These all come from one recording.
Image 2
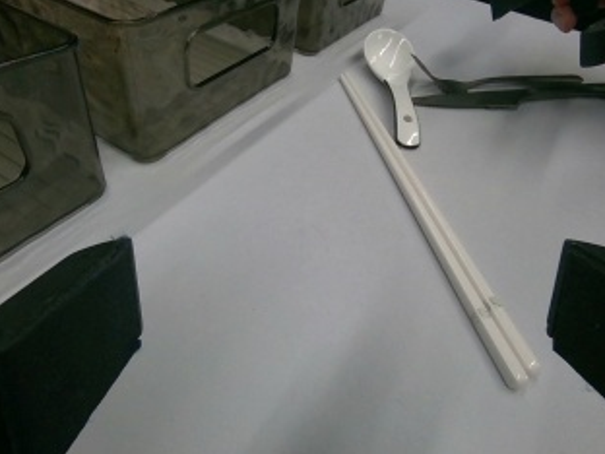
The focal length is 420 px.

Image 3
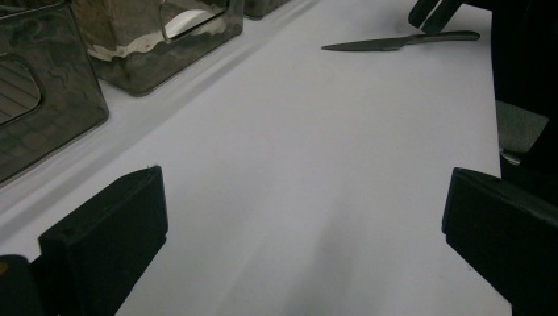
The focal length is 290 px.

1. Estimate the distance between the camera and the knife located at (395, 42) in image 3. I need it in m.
About 0.329 m
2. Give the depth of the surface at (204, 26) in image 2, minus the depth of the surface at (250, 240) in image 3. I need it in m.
0.060 m
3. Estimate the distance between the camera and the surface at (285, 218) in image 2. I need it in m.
About 0.219 m
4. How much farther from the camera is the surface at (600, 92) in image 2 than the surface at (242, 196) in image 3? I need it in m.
0.194 m
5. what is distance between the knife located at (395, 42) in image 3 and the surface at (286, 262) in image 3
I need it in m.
About 0.293 m
